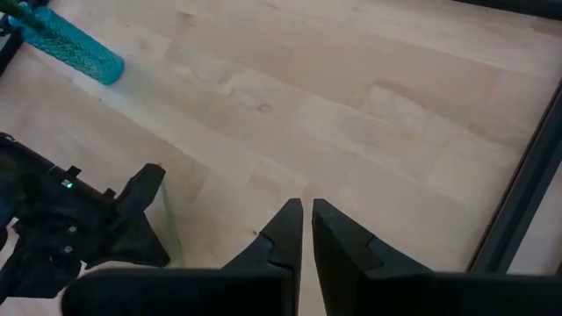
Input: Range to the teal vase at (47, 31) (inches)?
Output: 14.6 in
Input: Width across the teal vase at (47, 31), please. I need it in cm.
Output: 5.4 cm
